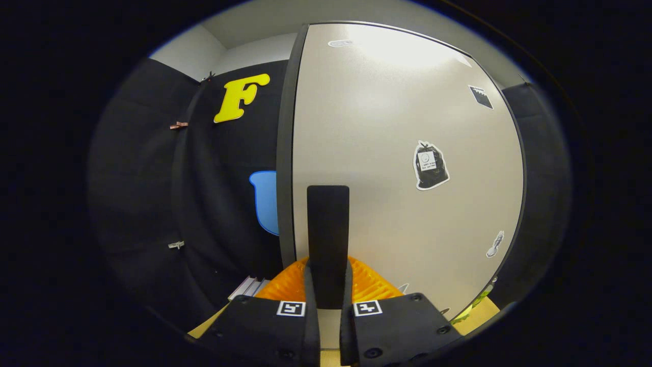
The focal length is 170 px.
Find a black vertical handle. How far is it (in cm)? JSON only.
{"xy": [327, 197], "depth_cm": 11.3}
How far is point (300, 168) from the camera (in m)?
0.147
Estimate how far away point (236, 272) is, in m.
0.647
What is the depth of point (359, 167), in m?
0.141
